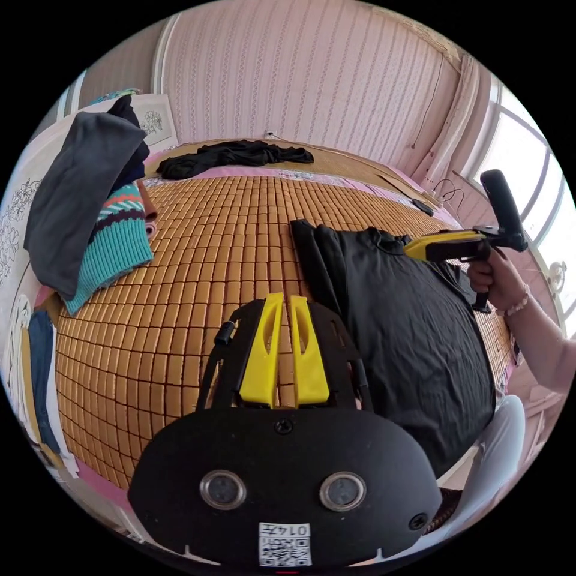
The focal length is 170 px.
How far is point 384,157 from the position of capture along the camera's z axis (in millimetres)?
1346

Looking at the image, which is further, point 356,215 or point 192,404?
point 356,215

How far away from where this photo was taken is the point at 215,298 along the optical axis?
26.3 cm

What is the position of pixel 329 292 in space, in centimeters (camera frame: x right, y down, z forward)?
(6.8, -0.2, 28.5)

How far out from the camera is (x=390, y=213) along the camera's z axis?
1.896 ft

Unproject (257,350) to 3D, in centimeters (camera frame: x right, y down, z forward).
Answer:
(-1.6, 2.8, 7.9)

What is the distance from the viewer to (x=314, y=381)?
0.215 ft

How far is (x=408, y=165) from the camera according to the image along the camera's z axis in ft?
4.54

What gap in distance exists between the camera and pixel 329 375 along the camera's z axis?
0.07m

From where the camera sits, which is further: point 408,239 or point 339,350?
point 408,239

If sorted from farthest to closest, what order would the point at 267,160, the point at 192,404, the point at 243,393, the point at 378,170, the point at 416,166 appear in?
the point at 416,166 → the point at 378,170 → the point at 267,160 → the point at 192,404 → the point at 243,393

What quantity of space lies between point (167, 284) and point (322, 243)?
1.027 ft

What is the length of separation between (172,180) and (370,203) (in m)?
0.84

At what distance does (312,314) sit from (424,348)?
1.056ft

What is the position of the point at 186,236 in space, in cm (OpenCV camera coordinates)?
(-23.6, -13.3, 33.4)

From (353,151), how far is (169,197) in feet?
5.94

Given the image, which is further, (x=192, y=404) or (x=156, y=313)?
(x=156, y=313)

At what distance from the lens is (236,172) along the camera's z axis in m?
0.58

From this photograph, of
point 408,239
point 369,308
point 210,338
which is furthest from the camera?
point 408,239

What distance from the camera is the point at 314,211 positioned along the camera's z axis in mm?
464

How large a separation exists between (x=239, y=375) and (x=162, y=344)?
221 millimetres

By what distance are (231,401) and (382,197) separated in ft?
3.07

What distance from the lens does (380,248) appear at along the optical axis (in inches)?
16.08
